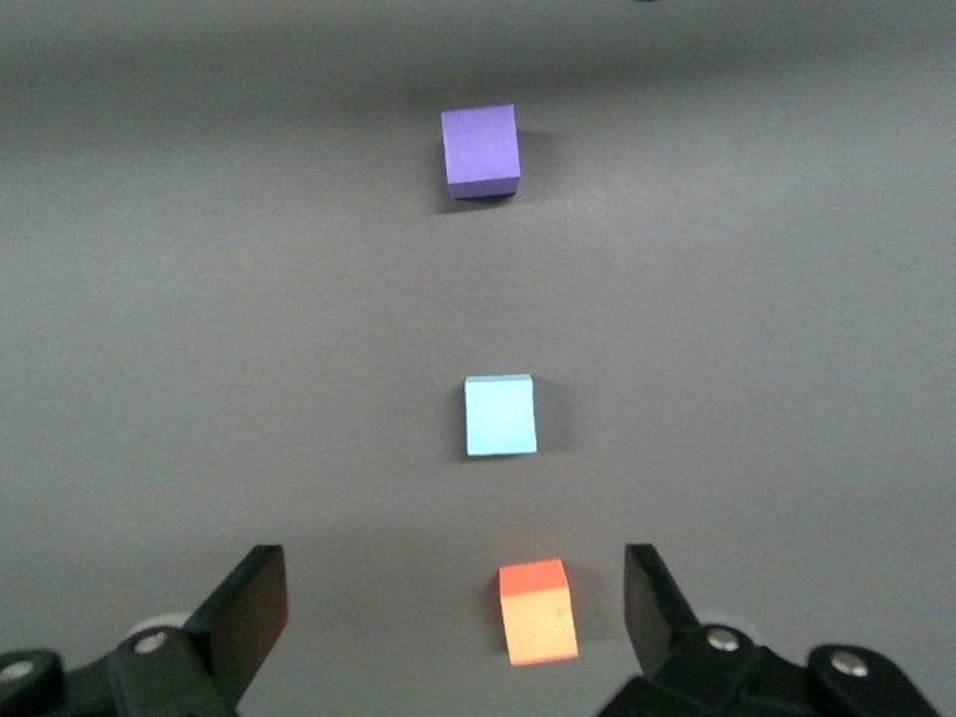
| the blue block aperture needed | 2.4 in. |
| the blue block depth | 20.2 in. |
